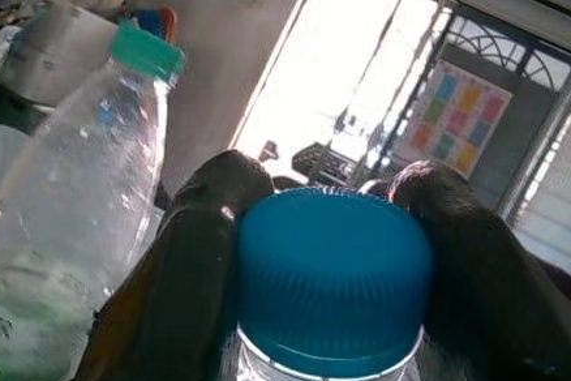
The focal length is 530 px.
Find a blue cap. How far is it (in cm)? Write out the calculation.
Position in the image: (335, 261)
Edges: (335, 189), (335, 377)
Span in pixels = 377 − 189 = 188 px
Actual span ≈ 2.7 cm
Distance = focal length × actual span / span in pixels = 530 × 2.7 / 188 = 7.6 cm
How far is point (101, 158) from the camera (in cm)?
21.1
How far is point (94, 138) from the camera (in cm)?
21.1
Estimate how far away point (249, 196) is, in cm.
8.8
